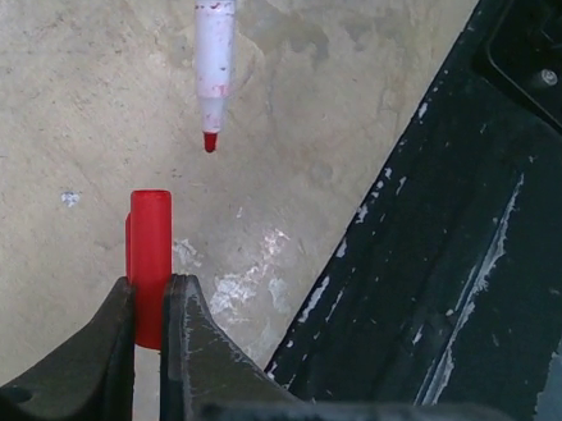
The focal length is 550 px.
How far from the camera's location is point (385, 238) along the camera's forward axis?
9.89 inches

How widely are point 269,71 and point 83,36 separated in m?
0.08

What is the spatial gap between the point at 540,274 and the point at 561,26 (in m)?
0.14

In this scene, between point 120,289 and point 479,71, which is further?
point 479,71

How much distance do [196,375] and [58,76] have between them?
0.522 feet

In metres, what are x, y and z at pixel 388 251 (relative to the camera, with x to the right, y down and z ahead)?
(0.045, 0.018, 0.250)

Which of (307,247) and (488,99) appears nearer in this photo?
(307,247)

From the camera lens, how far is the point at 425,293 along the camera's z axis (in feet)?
0.82

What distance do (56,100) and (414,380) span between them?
0.594 ft

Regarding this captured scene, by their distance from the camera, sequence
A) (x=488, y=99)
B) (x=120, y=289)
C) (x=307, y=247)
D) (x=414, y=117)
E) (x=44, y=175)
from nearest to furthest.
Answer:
(x=120, y=289)
(x=44, y=175)
(x=307, y=247)
(x=414, y=117)
(x=488, y=99)

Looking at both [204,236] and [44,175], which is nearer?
[44,175]

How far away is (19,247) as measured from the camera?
7.04 inches

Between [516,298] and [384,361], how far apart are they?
7.8 centimetres

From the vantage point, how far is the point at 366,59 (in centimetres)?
27.6

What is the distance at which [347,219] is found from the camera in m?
0.25

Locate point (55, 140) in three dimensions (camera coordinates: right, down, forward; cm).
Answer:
(-8.4, -2.6, 19.4)

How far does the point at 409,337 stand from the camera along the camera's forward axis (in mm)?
242

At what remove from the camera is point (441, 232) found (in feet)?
0.87

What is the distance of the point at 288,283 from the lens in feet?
0.74

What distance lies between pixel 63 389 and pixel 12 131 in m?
0.14

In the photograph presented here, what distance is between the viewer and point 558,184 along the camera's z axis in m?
0.30

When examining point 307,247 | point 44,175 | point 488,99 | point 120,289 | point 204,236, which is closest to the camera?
point 120,289

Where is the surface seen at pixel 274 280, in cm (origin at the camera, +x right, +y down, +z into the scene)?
(-0.3, 2.8, 22.3)
